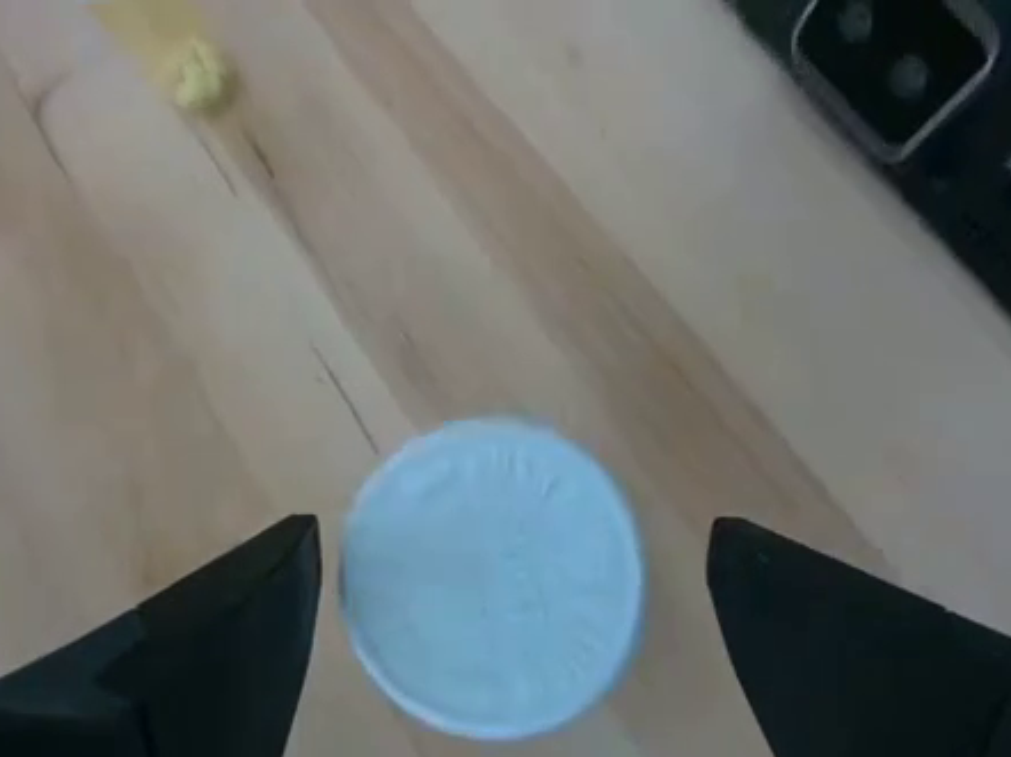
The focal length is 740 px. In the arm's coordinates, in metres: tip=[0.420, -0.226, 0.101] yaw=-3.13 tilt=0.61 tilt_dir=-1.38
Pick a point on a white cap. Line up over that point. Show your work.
White cap: pixel (490, 607)
Where the gripper would land: (518, 548)
Gap right in the picture: about -0.003 m
Gap up in the picture: about -0.008 m
Picture right, in the arm's axes = (cos(yaw), sin(yaw)) = (cos(-3.13), sin(-3.13)) = (-1.000, -0.012)
Picture up, in the arm's axes = (-sin(yaw), cos(yaw)) = (0.012, -1.000)
Move = gap right * picture right + gap up * picture up = -0.003 * (-1.000, -0.012) + (-0.008) * (0.012, -1.000) = (0.003, 0.008) m
Goal = tip + move = (0.420, -0.226) + (0.003, 0.008) = (0.423, -0.218) m
Length of the move = sqrt(0.003^2 + 0.008^2) = 0.009 m
Lined up before the move (within 0.02 m)? 0.009 < 0.02, so yes
